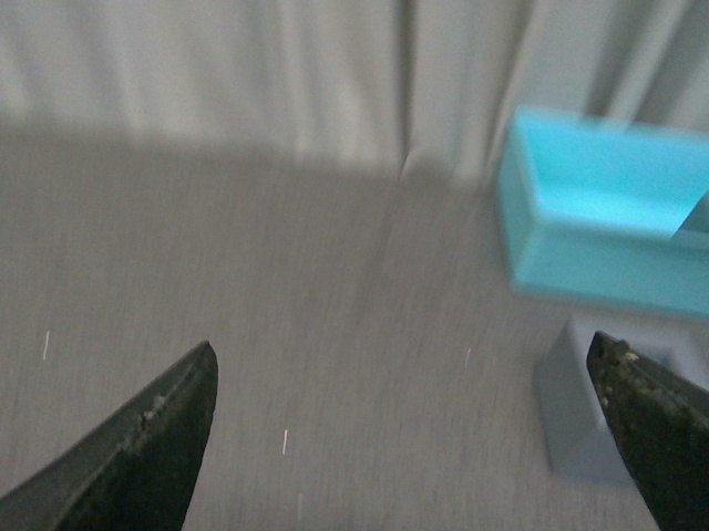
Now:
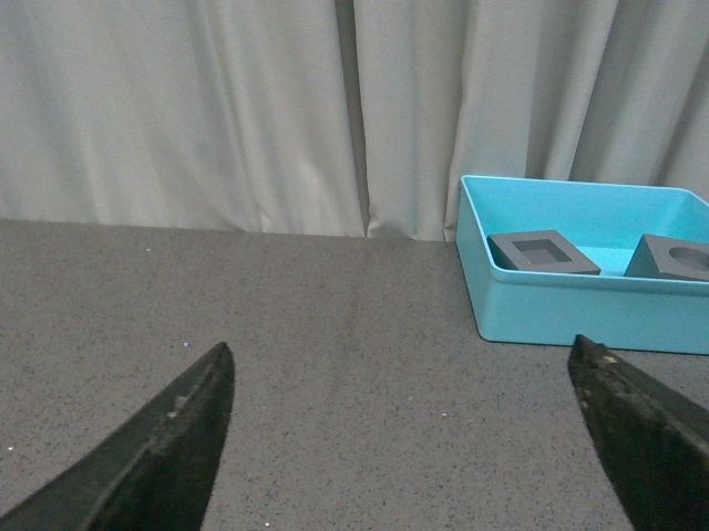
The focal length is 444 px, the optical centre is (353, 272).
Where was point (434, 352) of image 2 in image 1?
[464, 292]
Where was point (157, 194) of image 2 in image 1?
[192, 106]
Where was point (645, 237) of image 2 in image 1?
[707, 193]
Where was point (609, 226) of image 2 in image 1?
[666, 179]
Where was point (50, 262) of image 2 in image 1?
[84, 168]
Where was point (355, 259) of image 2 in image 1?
[389, 191]
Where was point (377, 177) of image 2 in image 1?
[422, 105]
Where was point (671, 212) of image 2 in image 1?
out of view
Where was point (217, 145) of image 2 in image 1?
[256, 57]
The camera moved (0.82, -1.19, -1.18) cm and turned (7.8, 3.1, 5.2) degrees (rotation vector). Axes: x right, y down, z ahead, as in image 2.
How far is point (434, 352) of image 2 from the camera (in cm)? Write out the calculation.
In image 1: (464, 292)
Lens distortion: small
Without the rotation = (464, 292) rotated by (-7.8, -3.1, -5.2) degrees = (444, 343)
Parallax in x = 444 - 434 = 10 px
Pixels from centre = 444 - 353 = 91 px
Depth = (focal length * move right - pixels from centre * move ahead) / parallax = (444 * 0.82 - 91 * (-1.18)) / 10 = (364.08 - (-107.38)) / 10 = 471.46 / 10 = 47.1 cm
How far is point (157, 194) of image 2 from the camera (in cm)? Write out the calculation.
In image 1: (192, 106)
Lens distortion: small
Without the rotation = (192, 106) rotated by (-7.8, -3.1, -5.2) degrees = (159, 185)
Parallax in y = 185 - 194 = -9 px, too small to triangulate
Depth ≈ 64.9 cm
